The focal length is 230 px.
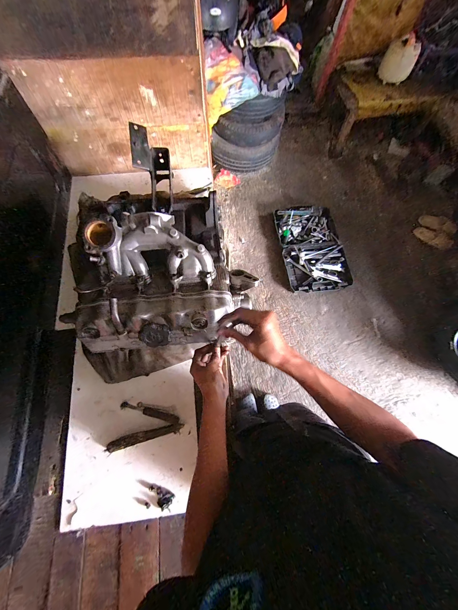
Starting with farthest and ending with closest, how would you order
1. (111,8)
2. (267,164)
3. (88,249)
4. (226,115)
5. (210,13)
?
(267,164) > (226,115) > (210,13) > (111,8) > (88,249)

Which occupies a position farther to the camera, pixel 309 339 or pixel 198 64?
pixel 309 339

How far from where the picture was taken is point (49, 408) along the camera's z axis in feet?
2.218

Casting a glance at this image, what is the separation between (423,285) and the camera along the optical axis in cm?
138.3

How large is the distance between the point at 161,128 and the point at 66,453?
1.048 metres

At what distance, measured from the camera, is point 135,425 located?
2.170 ft

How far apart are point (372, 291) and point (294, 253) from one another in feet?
1.779

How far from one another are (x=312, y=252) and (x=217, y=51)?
1192mm

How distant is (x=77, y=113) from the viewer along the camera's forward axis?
0.727m

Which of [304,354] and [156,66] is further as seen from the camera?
[304,354]

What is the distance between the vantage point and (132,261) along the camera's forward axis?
1.609ft

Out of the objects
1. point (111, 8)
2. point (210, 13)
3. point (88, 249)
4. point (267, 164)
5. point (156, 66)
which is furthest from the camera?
point (267, 164)

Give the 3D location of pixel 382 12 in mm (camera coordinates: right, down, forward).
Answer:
(938, -1783, 1428)

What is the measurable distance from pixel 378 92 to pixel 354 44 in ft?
1.091

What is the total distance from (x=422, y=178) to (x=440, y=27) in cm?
87.4

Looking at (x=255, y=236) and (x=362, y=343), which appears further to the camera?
(x=255, y=236)

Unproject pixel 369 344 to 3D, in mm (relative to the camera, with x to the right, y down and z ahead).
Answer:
(839, 233, 1400)

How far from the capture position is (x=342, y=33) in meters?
1.531

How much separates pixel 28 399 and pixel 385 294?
5.783ft

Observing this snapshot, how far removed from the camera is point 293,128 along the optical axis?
189.4cm

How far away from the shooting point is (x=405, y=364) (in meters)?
1.368

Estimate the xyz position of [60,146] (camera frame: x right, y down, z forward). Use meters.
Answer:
(-0.586, -0.551, 0.812)

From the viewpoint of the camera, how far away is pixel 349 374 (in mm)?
1329
